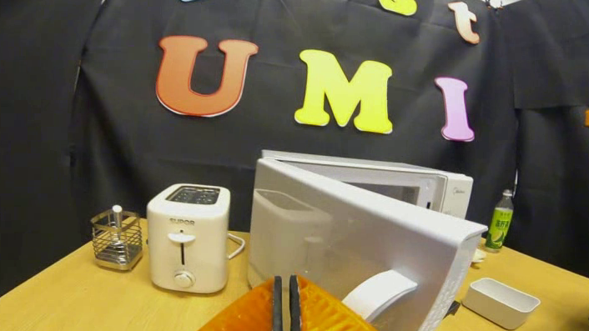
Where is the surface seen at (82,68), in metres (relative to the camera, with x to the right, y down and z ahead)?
(-0.670, -0.347, 0.590)

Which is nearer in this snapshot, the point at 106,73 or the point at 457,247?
the point at 457,247

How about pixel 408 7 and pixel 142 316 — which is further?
pixel 408 7

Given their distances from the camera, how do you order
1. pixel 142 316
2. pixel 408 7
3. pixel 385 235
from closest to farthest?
1. pixel 385 235
2. pixel 142 316
3. pixel 408 7

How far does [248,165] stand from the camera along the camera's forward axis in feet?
2.583

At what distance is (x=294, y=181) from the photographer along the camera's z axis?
0.262 meters

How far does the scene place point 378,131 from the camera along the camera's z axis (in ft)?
2.812

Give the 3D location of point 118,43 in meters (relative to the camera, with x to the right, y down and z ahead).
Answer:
(-0.563, -0.444, 0.635)

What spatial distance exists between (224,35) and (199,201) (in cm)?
65.5

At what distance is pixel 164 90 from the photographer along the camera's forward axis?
2.317ft

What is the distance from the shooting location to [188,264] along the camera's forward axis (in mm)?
341

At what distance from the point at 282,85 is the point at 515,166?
43.92 inches

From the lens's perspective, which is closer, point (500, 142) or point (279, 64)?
point (279, 64)

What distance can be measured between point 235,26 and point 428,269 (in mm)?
906

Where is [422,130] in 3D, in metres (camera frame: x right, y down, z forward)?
(0.457, -0.141, 0.868)

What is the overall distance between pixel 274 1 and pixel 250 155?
631 mm

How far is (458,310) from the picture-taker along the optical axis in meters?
0.315

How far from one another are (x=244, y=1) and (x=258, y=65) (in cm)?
29.7

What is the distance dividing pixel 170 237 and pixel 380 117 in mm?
763

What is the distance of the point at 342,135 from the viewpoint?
846 millimetres

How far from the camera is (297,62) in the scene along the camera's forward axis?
81.7cm

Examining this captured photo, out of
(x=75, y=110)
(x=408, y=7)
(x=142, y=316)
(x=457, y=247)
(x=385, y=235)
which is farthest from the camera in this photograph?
(x=408, y=7)

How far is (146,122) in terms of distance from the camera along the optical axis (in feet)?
2.288
